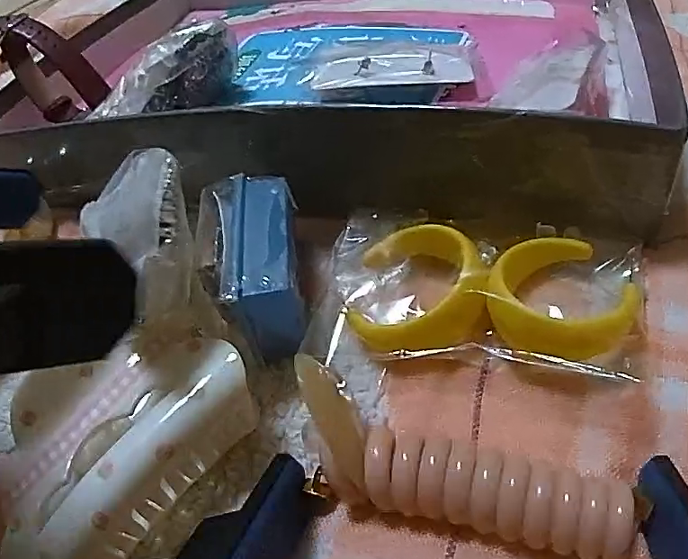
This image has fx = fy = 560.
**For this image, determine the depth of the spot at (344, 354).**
13.8 centimetres.

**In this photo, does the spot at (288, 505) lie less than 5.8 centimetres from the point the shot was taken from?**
No.

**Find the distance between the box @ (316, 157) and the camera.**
15.2 centimetres.

